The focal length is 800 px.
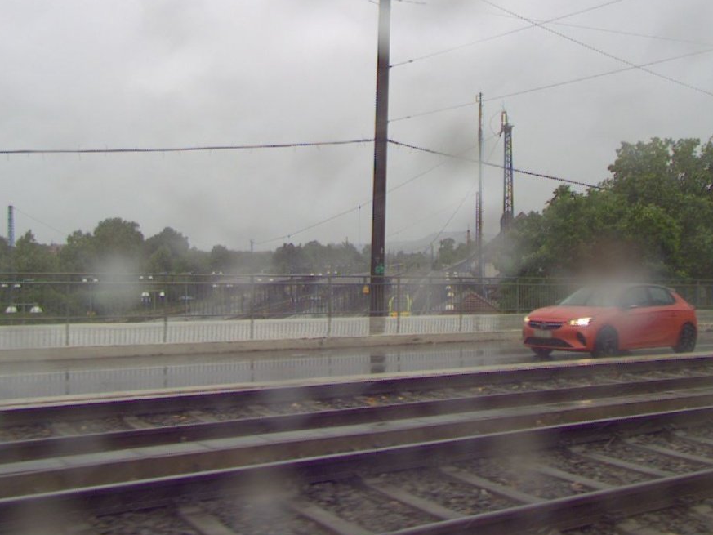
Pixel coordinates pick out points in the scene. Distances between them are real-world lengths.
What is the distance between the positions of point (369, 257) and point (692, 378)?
52.1 ft

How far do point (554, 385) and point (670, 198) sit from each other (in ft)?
250

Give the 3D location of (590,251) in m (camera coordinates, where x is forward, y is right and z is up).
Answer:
(39.70, 11.22, 0.73)

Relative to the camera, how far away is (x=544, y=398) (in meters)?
7.81

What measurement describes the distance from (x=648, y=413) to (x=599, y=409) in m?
0.62

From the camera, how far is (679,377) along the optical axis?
33.5ft

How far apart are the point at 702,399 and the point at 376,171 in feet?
57.4

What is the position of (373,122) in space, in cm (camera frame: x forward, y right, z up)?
(2552, 52, 443)

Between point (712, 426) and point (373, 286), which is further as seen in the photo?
point (373, 286)

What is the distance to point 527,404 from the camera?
749cm

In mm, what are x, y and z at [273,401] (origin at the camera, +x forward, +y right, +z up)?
(8408, -879, -1349)

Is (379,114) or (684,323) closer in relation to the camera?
(684,323)

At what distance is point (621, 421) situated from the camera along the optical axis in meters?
7.19

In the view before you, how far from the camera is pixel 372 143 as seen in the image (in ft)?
83.6

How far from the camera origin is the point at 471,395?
821 cm

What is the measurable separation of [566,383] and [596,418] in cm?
219

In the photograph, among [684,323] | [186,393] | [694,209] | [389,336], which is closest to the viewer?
[186,393]

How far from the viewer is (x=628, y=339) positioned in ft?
53.1

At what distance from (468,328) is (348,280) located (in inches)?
189

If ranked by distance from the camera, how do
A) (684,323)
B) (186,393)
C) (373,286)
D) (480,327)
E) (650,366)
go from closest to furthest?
1. (186,393)
2. (650,366)
3. (684,323)
4. (480,327)
5. (373,286)

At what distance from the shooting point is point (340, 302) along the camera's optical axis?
2439 cm

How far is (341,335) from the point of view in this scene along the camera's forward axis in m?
18.8

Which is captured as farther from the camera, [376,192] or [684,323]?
[376,192]
